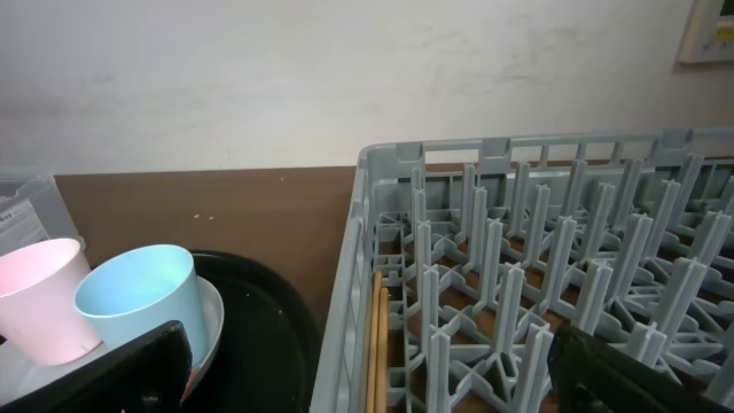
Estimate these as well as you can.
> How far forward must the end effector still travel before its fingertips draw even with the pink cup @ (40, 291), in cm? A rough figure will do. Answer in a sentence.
Looking down the gripper's axis, the fingertips are behind the pink cup @ (40, 291) by 14cm.
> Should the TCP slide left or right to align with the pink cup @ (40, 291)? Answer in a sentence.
Relative to the gripper, the pink cup @ (40, 291) is on the left.
